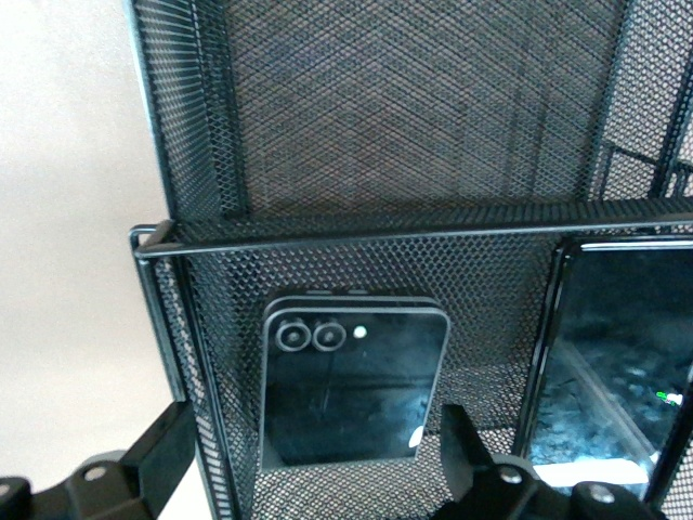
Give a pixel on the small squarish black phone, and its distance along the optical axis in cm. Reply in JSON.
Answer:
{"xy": [353, 380], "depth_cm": 17.1}

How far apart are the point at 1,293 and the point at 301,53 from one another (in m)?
0.264

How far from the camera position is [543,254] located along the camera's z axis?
159 millimetres

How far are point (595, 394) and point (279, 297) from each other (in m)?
0.156

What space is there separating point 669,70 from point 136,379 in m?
0.405

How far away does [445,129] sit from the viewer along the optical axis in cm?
26.9

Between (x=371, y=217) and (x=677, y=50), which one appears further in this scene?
(x=677, y=50)

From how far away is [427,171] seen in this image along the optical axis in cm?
28.0

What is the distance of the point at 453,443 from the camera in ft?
0.419

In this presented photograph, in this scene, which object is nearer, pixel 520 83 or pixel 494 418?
pixel 494 418

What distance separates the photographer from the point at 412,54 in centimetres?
24.8

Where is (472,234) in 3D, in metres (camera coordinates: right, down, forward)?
(0.040, -0.009, 0.134)

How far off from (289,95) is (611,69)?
0.201 meters

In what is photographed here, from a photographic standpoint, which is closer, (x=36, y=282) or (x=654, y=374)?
(x=654, y=374)

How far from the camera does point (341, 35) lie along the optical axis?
0.240 metres

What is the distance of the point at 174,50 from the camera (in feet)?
0.517

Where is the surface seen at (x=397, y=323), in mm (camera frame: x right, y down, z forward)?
(19, 23, 160)

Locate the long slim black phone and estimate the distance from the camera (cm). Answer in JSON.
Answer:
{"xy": [618, 358], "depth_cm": 18.7}

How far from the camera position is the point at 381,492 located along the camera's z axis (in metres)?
0.250
